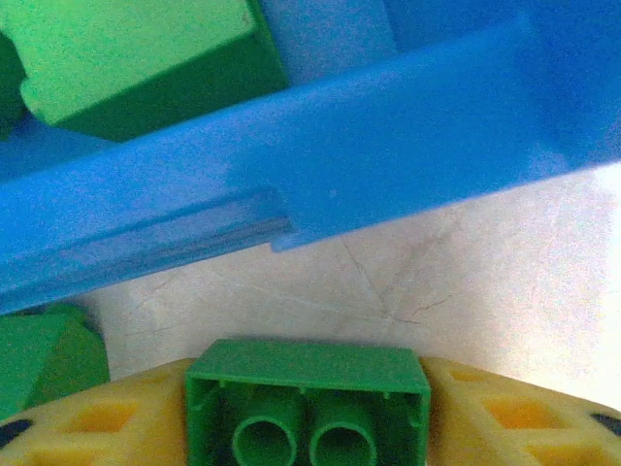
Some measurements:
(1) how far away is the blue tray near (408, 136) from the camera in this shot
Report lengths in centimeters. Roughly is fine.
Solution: 4 centimeters
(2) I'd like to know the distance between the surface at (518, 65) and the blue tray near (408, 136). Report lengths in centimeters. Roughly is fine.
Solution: 1 centimeter
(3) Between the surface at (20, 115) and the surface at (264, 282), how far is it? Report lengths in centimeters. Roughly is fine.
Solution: 7 centimeters
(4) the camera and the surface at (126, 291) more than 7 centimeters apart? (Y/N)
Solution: Y
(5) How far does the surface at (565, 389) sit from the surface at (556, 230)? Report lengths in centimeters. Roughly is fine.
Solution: 4 centimeters
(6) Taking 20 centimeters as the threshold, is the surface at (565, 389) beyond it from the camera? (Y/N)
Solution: N
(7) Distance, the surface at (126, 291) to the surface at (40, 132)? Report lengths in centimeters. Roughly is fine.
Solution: 5 centimeters
